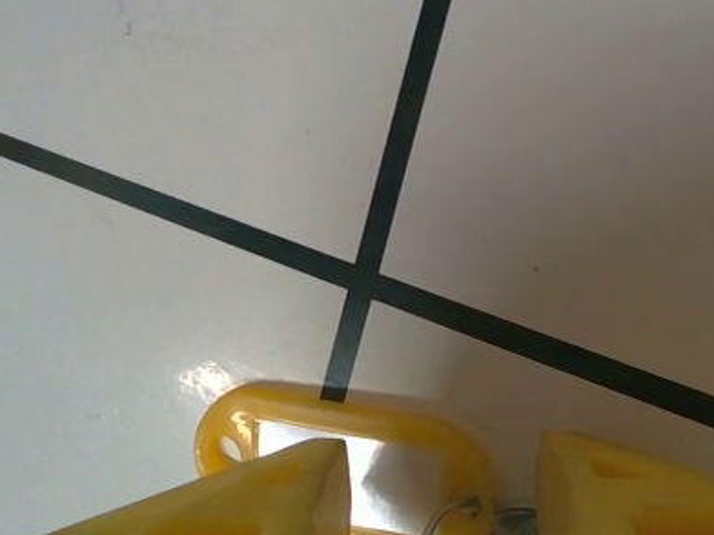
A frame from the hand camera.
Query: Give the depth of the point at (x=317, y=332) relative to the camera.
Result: 109 mm.
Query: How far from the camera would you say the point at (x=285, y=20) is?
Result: 102 mm.
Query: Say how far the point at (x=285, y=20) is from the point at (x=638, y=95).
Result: 50 mm.
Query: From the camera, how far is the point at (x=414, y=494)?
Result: 107 mm.
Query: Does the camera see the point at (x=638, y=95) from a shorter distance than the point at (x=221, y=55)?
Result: Yep.
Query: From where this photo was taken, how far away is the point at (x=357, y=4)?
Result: 97 mm.
